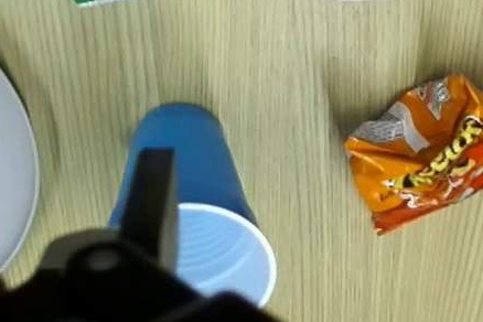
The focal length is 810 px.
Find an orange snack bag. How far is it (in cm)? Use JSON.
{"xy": [449, 141], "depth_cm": 47.2}
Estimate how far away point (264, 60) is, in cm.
48.7
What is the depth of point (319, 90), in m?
0.50
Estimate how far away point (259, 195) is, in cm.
53.7
